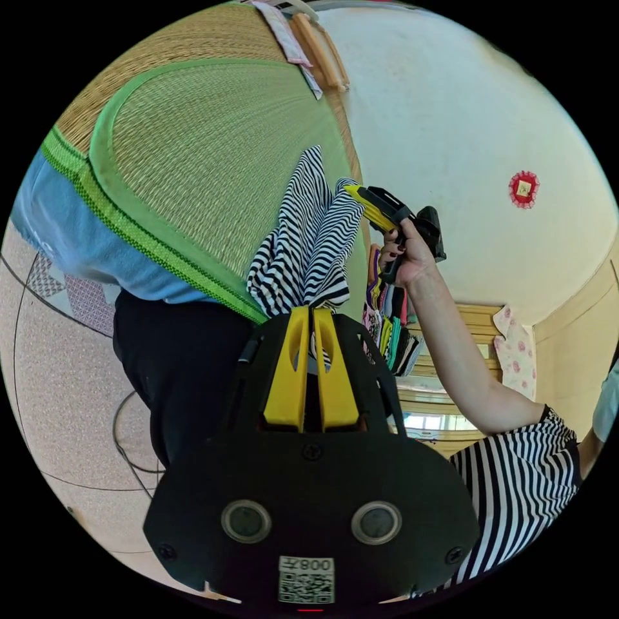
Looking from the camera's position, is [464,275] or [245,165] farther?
[464,275]

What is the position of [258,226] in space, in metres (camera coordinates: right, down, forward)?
(-0.078, -0.129, 0.240)

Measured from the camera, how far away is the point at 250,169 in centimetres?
20.9

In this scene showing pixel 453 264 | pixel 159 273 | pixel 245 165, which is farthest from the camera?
pixel 453 264

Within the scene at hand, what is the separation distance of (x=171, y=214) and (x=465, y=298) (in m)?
3.06

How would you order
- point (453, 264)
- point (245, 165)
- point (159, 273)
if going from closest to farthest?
point (159, 273) < point (245, 165) < point (453, 264)

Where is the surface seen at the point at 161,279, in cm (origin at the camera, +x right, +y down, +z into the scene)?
(-15.6, -3.7, 14.8)

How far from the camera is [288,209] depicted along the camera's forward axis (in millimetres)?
286

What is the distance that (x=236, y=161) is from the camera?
0.18 m

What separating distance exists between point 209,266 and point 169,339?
99 mm

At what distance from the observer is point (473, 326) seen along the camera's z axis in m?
1.98

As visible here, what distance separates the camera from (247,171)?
0.20 m

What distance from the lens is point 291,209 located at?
0.29 metres

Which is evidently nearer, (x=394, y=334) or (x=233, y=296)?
(x=233, y=296)

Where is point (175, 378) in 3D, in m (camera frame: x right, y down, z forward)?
(-0.153, 0.071, 0.161)

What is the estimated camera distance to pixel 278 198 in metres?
0.28

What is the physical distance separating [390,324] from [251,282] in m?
1.38

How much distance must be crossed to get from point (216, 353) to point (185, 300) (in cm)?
7.5

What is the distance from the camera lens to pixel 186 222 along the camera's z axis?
0.452 ft

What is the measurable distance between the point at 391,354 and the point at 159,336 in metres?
1.46

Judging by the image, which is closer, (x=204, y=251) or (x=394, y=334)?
(x=204, y=251)

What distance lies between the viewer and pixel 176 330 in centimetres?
18.1

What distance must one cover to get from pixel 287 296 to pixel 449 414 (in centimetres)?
269.2
